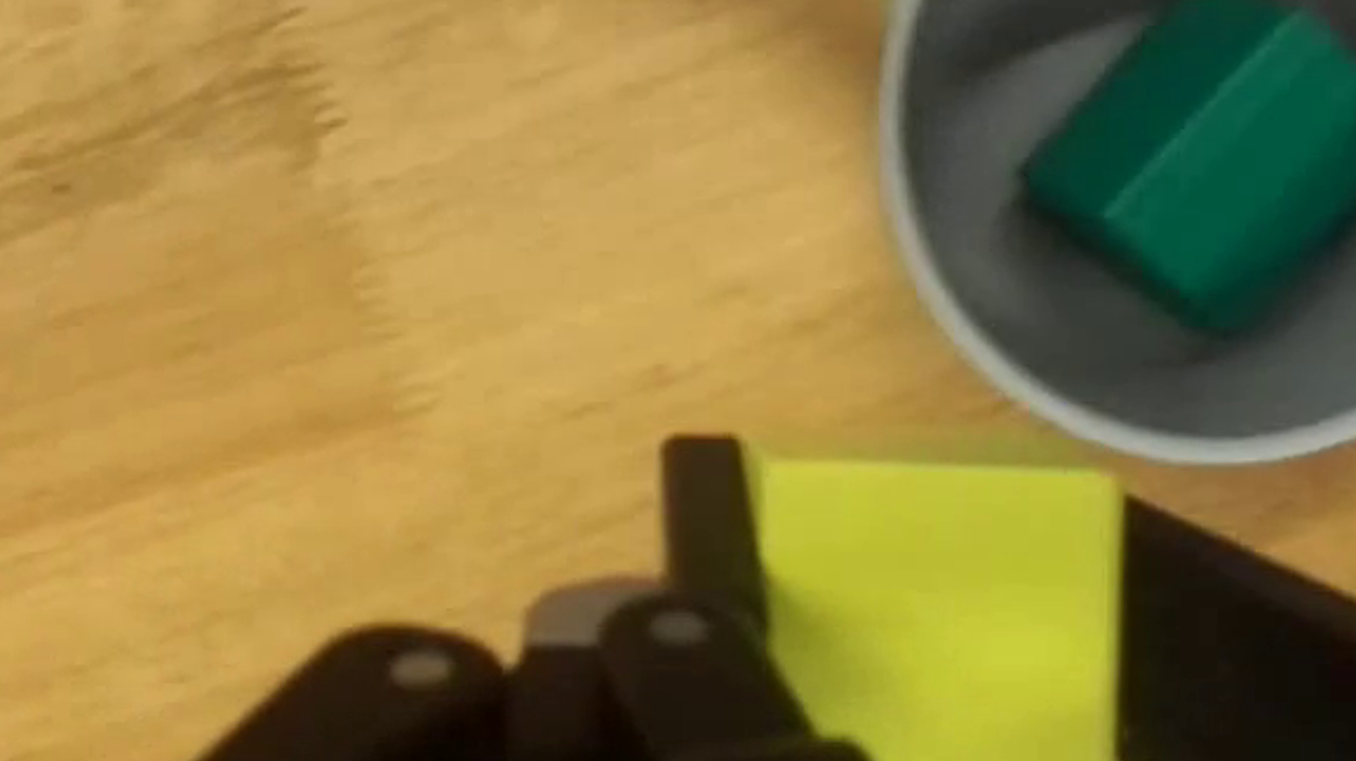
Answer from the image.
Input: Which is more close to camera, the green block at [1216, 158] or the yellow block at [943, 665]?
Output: The yellow block
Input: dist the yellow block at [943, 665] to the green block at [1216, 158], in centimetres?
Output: 12 cm
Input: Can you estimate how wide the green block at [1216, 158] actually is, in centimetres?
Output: 4 cm
